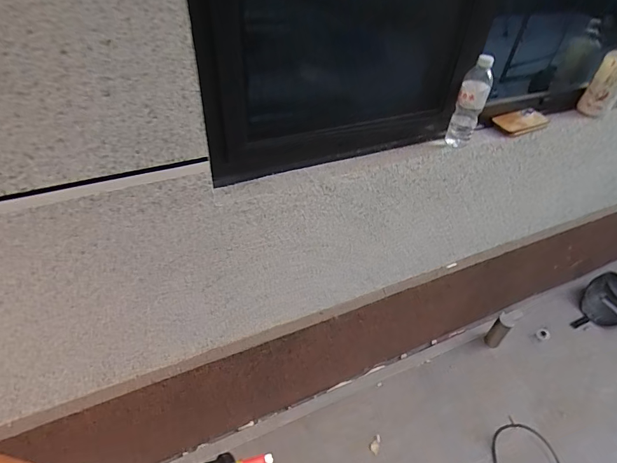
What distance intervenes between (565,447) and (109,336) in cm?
155.3

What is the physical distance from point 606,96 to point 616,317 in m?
1.178

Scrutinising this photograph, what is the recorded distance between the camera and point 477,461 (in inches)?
52.72

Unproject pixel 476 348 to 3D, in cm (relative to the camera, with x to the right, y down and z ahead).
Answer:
(72.5, 50.7, 166.9)

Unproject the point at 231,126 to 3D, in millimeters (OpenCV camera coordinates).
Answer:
(-187, -257, 941)

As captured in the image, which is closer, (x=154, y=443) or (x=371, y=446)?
(x=154, y=443)

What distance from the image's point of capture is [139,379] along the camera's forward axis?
39.81 inches

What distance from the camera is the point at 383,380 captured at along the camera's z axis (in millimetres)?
1545

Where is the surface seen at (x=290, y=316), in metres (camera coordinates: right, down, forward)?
(-0.053, 0.250, 1.138)

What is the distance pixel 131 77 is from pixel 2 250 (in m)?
0.371

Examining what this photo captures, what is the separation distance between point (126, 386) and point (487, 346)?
1.421m

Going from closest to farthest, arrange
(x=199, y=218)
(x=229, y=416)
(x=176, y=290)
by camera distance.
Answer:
(x=199, y=218) < (x=176, y=290) < (x=229, y=416)

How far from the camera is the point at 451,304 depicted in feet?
4.963

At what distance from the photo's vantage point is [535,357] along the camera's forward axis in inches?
65.01

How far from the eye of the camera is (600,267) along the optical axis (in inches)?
78.01

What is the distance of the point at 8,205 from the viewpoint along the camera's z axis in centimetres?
59.3

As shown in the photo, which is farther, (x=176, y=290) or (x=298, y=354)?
(x=298, y=354)

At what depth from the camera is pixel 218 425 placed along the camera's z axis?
1321 mm

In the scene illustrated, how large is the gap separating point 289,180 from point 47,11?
49.8 cm

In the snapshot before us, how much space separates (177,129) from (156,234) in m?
0.228

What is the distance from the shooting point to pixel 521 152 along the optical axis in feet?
3.668

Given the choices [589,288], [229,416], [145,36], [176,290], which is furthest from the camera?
[589,288]

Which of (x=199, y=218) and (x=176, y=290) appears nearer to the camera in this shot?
(x=199, y=218)
